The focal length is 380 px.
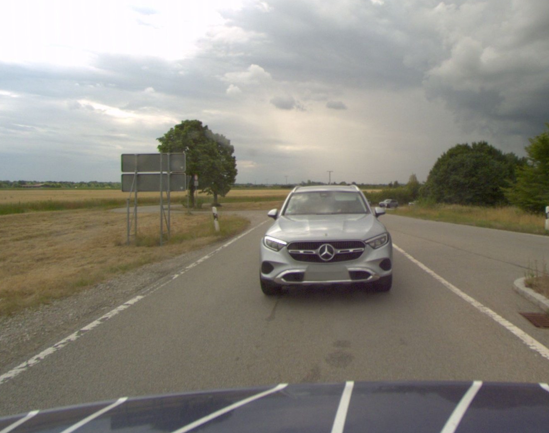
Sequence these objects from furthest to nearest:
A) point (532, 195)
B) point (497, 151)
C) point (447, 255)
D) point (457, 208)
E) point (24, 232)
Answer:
point (497, 151) > point (457, 208) > point (532, 195) > point (24, 232) > point (447, 255)

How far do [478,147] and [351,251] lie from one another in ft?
153

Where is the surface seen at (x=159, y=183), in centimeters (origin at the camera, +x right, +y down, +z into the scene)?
(-350, -112, 1317)

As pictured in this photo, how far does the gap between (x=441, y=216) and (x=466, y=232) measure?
36.9 ft

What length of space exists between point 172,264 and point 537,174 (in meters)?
21.7

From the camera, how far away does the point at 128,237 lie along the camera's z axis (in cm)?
1577

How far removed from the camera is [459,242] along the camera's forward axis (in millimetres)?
10904

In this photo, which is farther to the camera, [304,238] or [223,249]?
[223,249]

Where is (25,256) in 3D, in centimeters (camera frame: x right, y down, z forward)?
(-681, 107, 1255)

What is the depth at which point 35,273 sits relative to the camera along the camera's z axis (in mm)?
9865

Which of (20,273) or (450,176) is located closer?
(20,273)

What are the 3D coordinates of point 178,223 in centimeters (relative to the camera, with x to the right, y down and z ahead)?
(-473, 31, 2139)

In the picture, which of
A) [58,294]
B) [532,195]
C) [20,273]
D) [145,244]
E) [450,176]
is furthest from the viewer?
[450,176]

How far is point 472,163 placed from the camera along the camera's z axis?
35144 mm

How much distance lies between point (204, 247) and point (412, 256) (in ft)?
19.4

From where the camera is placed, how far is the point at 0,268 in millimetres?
11082

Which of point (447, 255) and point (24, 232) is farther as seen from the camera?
point (24, 232)

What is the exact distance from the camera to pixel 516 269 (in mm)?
6890

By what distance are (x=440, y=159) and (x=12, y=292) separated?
160 feet

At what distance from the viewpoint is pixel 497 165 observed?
35.5 meters

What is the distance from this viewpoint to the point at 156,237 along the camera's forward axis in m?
15.2

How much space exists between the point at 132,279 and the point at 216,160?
30.4 metres

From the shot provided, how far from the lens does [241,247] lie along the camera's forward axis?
11.4m
